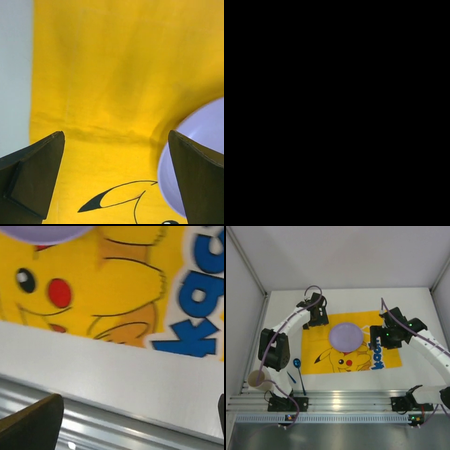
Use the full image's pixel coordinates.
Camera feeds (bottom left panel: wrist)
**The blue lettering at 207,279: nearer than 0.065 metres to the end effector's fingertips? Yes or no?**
No.

